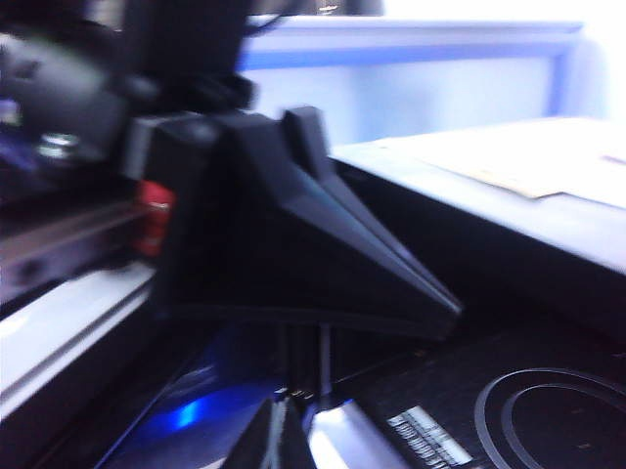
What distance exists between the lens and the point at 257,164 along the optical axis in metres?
0.113

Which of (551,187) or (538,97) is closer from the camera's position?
(551,187)

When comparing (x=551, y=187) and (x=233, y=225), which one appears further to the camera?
(x=551, y=187)

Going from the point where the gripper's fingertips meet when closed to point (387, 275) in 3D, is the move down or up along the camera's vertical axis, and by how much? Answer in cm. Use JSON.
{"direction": "up", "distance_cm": 2.5}

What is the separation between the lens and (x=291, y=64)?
47.7 centimetres

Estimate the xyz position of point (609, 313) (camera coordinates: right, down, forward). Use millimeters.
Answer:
(108, 30, 166)

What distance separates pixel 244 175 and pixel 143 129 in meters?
0.026

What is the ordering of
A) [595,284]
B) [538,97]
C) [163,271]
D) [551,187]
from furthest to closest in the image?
[538,97], [551,187], [595,284], [163,271]

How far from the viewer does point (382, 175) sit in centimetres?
26.6

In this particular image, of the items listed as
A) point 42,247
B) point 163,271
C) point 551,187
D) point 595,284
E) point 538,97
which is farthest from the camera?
point 538,97

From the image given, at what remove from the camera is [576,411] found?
0.376 metres

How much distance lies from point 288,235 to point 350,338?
11.53 inches

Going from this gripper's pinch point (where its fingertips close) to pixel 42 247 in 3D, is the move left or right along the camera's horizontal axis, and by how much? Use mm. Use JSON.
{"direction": "left", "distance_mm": 50}

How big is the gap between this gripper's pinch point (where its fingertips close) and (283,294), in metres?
0.041

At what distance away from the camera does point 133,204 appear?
4.57 inches

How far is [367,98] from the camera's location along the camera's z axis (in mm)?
539

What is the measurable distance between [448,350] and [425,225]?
25.5 cm

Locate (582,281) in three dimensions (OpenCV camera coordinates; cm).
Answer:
(10.2, 1.9, 17.3)

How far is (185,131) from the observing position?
0.106 meters

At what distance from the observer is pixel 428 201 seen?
233mm

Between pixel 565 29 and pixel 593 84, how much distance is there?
11.6cm

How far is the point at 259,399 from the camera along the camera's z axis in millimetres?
396

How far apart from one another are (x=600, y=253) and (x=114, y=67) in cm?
17.7

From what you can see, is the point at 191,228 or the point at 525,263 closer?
the point at 191,228

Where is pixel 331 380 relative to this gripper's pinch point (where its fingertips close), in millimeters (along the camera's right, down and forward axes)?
(20, 98, 313)

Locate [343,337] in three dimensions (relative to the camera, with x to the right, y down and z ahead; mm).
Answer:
(23, 94, 399)

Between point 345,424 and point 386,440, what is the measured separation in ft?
0.170
